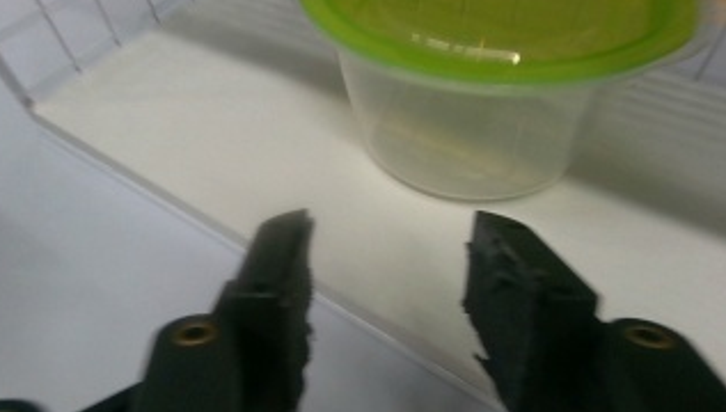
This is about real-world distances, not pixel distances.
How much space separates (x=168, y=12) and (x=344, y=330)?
0.205m

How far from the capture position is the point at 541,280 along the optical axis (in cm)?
7.5

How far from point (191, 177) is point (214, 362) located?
0.133 metres

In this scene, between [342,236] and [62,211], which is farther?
[62,211]

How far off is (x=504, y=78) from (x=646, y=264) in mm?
76

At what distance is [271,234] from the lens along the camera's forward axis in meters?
0.093

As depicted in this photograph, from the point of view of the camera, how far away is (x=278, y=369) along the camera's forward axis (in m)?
0.075

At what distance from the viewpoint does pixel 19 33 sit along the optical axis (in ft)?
0.942

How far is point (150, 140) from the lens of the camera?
199 millimetres

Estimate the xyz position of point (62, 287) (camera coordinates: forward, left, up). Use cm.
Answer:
(17.2, 10.8, -2.9)

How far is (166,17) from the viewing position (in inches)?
10.33

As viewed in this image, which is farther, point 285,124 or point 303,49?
point 303,49

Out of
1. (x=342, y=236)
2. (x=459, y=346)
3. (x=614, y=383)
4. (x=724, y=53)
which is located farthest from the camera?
(x=724, y=53)

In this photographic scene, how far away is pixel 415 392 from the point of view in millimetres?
144

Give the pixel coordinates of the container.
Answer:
[479,83]

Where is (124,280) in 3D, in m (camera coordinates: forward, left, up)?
(0.173, 0.086, -0.027)

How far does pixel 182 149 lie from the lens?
0.195m
